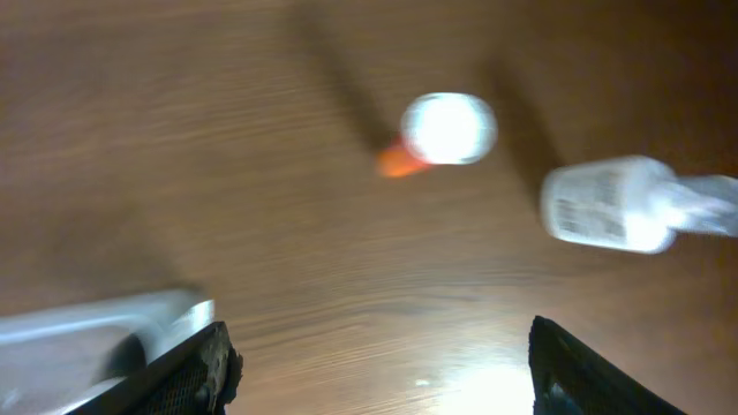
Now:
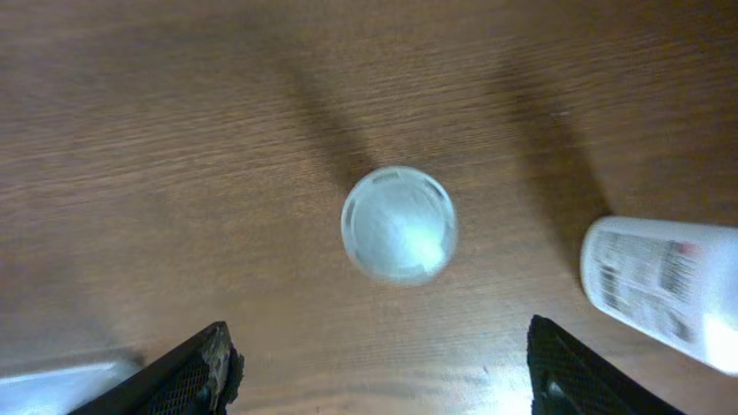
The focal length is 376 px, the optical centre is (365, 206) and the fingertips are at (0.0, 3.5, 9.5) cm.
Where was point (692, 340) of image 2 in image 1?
[622, 233]
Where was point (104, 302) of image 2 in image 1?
[167, 241]
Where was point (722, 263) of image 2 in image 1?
[636, 175]
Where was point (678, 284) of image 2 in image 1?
[610, 195]
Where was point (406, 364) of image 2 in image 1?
[414, 287]
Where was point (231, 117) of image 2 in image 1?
[277, 87]
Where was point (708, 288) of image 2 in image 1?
[628, 193]
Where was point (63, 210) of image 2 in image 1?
[131, 162]
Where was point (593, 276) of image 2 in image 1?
[552, 210]
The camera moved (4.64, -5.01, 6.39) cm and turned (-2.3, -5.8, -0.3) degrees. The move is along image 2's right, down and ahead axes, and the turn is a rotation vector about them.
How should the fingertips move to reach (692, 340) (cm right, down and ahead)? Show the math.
Match in image 1: (622, 233)
Lens distortion: small
Without the rotation = (622, 233) rotated by (2.3, 5.8, 0.3) degrees = (681, 221)
Parallax in y = 221 - 340 = -119 px
Pixels from centre = 221 - 206 = 15 px
Depth = (focal length * move down - pixels from centre * move ahead) / parallax = (376 * (-5.01) - 15 * 6.39) / (-119) = (-1883.76 - 95.85) / (-119) = -1979.61 / (-119) = 16.6 cm
Right of the camera ~ 14.6 cm
Down from the camera ~ 6.0 cm
From the fingertips = (right, down, depth) - fingertips = (14.6, 6.0, 16.6) - (0.0, 3.5, 9.5) = (14.6, 2.5, 7.1) cm
If I closed now, would that point be between the fingertips? no
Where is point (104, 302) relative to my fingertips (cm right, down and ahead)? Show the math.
Match in image 1: (167, 241)
Lens distortion: small
Without the rotation = (167, 241) rotated by (2.3, 5.8, 0.3) degrees = (214, 224)
Parallax in x = 214 - 104 = 110 px
Pixels from centre = 214 - 365 = -151 px
Depth = (focal length * move right - pixels from centre * move ahead) / parallax = (376 * 4.64 - (-151) * 6.39) / 110 = (1744.64 - (-964.89)) / 110 = 2709.53 / 110 = 24.6 cm
Right of the camera ~ -17.4 cm
Down from the camera ~ 6.4 cm
From the fingertips = (right, down, depth) - fingertips = (-17.4, 6.4, 24.6) - (0.0, 3.5, 9.5) = (-17.4, 2.9, 15.1) cm
If I closed now, would that point be between the fingertips? no
